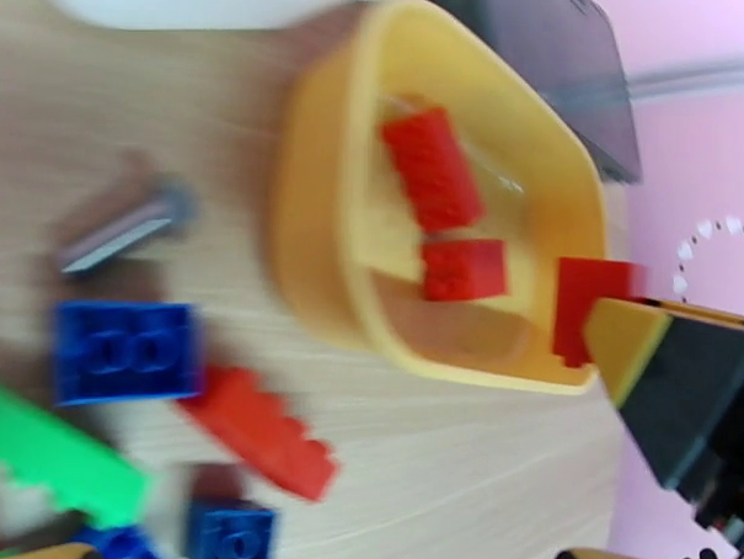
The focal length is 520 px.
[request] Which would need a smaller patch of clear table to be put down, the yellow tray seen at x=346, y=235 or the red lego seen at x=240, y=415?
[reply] the red lego
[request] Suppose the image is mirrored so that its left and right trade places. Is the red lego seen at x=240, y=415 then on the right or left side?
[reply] right
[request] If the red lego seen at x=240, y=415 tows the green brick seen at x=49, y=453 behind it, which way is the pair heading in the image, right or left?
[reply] right
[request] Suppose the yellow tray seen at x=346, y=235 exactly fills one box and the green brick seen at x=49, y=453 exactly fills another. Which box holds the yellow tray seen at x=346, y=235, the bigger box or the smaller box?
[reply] the bigger box
